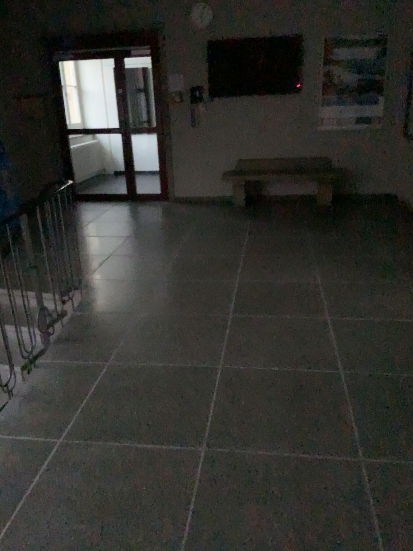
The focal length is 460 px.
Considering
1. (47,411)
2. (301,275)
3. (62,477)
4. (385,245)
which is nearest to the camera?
(62,477)

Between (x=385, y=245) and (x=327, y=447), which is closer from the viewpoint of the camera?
(x=327, y=447)

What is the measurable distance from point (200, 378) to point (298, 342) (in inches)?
28.0

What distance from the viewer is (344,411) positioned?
2279 millimetres

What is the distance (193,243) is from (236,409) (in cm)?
283

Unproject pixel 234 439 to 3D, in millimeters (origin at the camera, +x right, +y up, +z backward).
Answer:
(133, -780, -2119)

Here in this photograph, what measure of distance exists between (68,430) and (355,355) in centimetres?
165

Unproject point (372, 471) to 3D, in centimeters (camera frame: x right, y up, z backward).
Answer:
(69, -84, -191)

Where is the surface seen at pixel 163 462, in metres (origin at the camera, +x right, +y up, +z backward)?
(-0.18, -0.84, -2.00)

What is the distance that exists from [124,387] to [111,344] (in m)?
0.52

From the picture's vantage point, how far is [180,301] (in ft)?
11.8

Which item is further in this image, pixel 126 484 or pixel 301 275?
pixel 301 275

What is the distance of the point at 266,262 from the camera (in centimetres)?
430

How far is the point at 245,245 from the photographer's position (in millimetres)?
4820

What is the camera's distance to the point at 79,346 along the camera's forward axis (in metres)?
2.99

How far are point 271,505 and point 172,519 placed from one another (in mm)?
380

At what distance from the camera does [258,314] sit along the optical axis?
331cm

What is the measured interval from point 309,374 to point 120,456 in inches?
44.0

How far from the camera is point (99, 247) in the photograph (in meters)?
4.97

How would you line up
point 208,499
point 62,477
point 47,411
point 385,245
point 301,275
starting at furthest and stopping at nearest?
point 385,245 > point 301,275 > point 47,411 > point 62,477 > point 208,499

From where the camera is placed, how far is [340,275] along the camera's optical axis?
154 inches

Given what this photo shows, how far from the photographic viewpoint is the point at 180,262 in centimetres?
441

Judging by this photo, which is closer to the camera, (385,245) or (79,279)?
(79,279)
